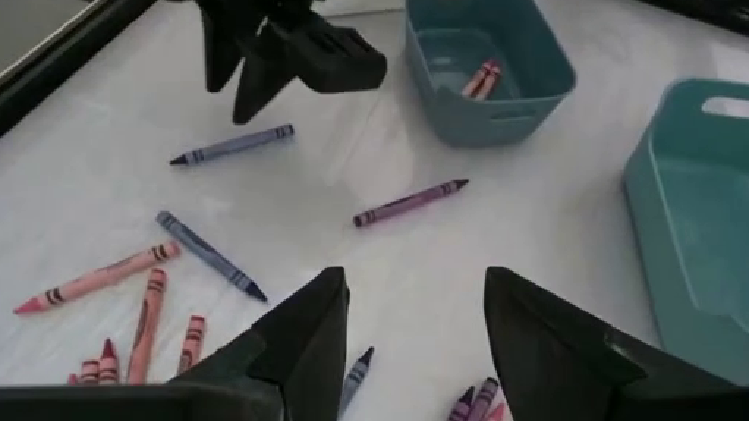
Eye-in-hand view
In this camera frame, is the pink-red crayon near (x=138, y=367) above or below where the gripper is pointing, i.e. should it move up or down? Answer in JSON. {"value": "down"}
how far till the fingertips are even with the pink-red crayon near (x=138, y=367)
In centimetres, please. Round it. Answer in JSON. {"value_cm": 11}
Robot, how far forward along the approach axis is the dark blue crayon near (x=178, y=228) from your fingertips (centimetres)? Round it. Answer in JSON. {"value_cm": 18}
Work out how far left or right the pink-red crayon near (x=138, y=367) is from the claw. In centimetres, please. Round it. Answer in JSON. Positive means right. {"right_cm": -14}
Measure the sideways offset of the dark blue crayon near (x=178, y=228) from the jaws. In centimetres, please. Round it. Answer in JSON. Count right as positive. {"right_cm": -13}
